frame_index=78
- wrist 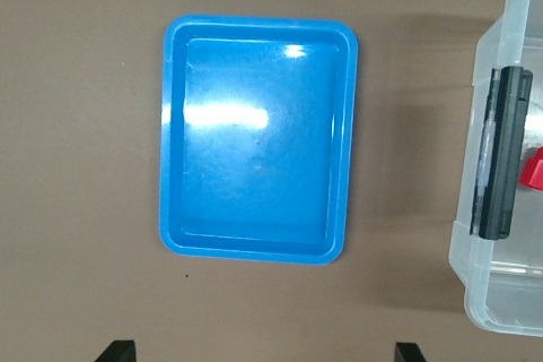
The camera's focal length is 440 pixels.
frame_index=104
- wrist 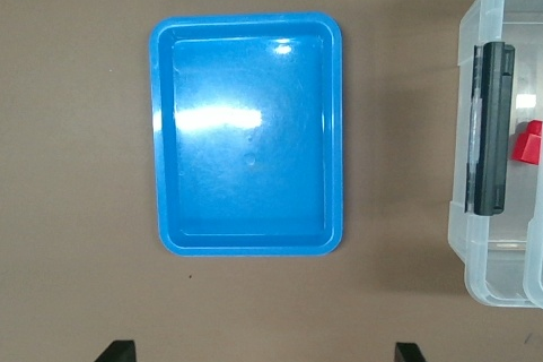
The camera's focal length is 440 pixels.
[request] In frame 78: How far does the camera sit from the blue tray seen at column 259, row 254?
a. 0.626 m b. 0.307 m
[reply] a.
